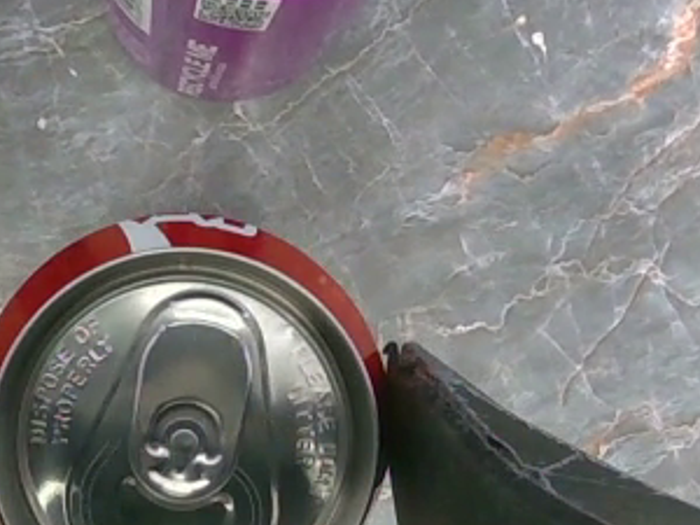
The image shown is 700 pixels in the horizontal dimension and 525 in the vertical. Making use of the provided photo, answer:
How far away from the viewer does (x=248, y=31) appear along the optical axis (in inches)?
6.42

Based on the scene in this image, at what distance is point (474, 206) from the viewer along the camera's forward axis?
0.842 ft

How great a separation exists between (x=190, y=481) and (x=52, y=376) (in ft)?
0.077

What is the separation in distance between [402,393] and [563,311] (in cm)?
13.6

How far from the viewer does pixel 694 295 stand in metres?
0.272

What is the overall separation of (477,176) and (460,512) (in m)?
0.156

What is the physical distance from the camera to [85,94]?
0.757 ft

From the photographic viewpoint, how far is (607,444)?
266 mm

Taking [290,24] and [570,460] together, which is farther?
[290,24]

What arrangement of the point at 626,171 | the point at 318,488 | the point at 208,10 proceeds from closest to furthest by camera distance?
the point at 318,488 → the point at 208,10 → the point at 626,171

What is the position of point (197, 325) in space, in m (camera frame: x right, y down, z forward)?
(-0.020, 0.008, 0.120)

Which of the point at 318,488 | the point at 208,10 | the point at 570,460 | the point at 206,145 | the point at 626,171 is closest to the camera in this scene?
the point at 570,460

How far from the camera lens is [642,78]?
268 millimetres

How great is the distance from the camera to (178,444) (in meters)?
0.120

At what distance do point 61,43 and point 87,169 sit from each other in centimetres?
3.4

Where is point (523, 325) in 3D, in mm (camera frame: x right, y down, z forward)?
(46, 17, 260)

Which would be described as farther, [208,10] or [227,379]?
[208,10]

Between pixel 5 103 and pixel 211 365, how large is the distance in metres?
0.138

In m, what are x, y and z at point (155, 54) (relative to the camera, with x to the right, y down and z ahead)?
(-0.044, -0.047, 0.201)

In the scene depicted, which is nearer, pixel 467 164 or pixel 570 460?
pixel 570 460

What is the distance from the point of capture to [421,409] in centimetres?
12.8

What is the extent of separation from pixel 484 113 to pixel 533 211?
30 millimetres

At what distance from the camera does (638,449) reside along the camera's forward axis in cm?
26.8
